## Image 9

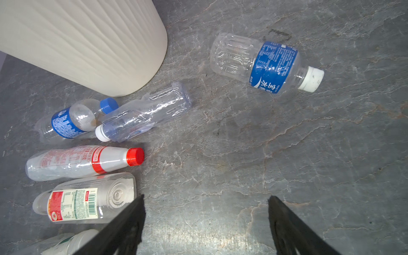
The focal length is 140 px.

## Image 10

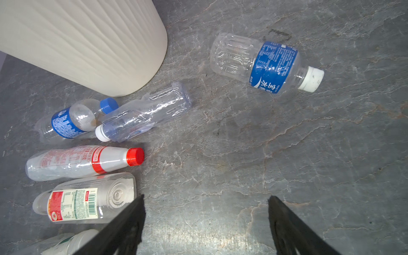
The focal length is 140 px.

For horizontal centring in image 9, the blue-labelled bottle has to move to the right.
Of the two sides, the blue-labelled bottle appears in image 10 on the left.
